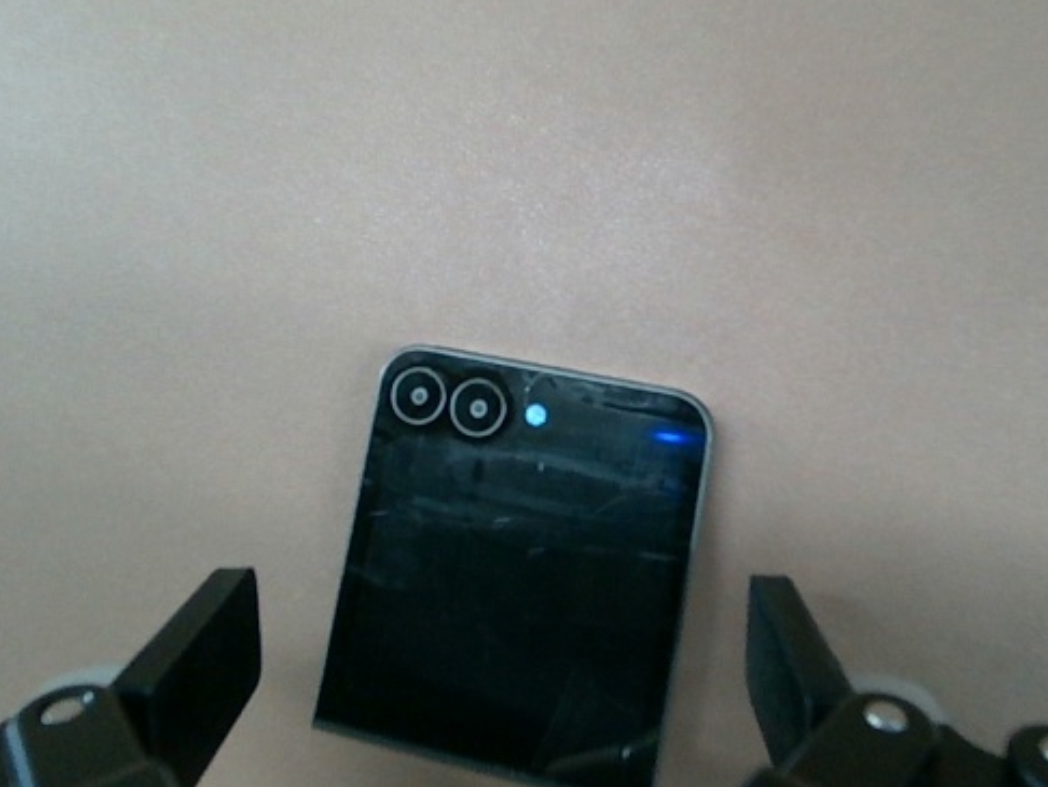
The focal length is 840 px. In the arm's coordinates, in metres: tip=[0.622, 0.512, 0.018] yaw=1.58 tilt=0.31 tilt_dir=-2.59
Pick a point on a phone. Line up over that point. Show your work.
Phone: at (505, 628)
Going straight down, the gripper lands at: (528, 579)
Error right in the picture ≈ -0.005 m
Error up in the picture ≈ -0.010 m
Picture right, in the arm's axes = (cos(yaw), sin(yaw)) = (cos(1.58), sin(1.58)) = (-0.009, 1.000)
Picture up, in the arm's axes = (-sin(yaw), cos(yaw)) = (-1.000, -0.009)
Move = error right × picture right + error up × picture up = -0.005 × (-0.009, 1.000) + (-0.010) × (-1.000, -0.009) = (0.010, -0.005) m
New position = tip + move = (0.622, 0.512) + (0.010, -0.005) = (0.632, 0.507) m
Distance to move = √(0.010² + (-0.005)²) = 0.011 m
Lined up before moving (within 0.02 m)? 0.011 < 0.02, so yes
